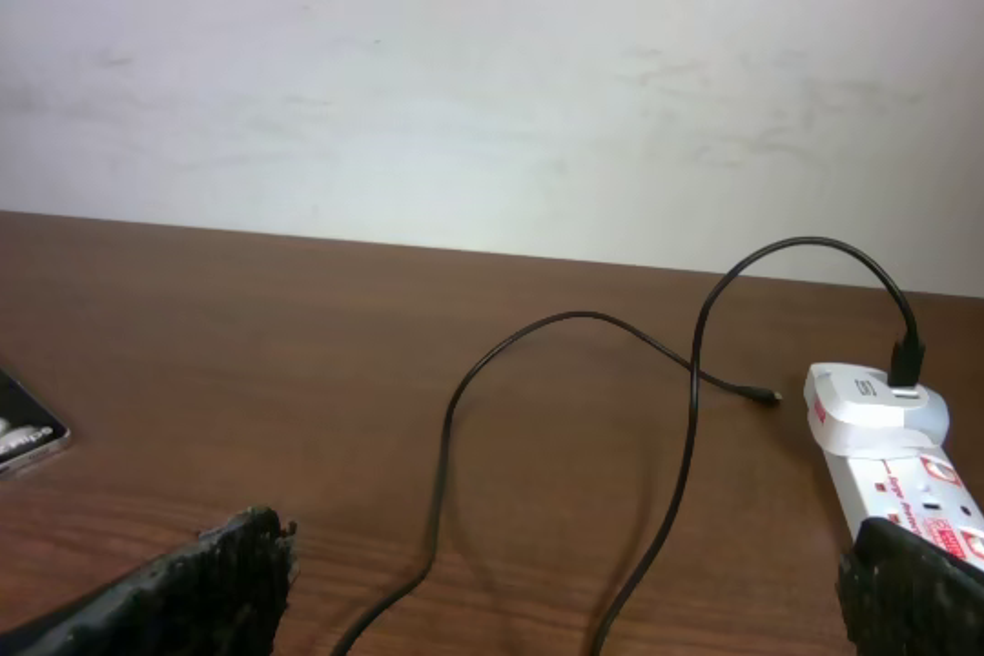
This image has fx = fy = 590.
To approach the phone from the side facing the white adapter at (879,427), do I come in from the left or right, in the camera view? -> right
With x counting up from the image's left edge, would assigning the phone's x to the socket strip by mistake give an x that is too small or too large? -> too small
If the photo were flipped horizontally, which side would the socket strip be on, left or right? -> left
